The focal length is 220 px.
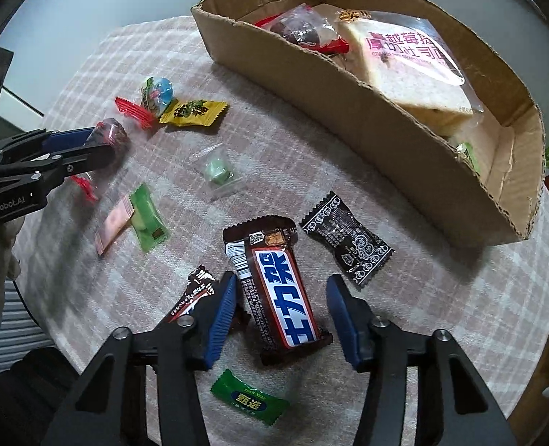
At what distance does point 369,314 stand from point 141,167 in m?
0.173

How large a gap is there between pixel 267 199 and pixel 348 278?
0.066m

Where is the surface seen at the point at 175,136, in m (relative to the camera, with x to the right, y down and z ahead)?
(-0.074, -0.064, 0.147)

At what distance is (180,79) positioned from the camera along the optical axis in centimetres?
15.7

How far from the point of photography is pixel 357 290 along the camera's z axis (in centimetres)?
12.0

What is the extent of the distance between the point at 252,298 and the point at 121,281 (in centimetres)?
10.3

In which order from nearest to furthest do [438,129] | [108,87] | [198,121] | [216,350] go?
[216,350], [438,129], [198,121], [108,87]

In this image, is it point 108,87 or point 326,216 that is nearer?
point 326,216

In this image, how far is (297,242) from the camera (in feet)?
0.419

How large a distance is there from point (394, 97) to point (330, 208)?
7.4 centimetres

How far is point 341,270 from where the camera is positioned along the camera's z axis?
123 mm

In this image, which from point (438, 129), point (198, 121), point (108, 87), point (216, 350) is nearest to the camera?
point (216, 350)

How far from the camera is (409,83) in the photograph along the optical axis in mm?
94

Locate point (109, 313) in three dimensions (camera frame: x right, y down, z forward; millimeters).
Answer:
(-128, 70, 128)

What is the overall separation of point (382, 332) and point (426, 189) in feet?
0.250

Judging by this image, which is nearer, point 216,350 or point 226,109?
point 216,350

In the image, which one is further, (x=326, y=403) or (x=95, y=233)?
(x=95, y=233)

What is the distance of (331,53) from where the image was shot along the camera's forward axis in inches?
4.66

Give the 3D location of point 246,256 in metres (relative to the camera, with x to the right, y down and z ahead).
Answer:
(-0.014, 0.017, 0.113)

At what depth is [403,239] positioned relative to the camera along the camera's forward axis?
121mm

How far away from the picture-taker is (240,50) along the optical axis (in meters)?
0.112

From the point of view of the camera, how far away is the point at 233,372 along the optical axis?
0.116 m

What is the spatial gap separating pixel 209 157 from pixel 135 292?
0.107m
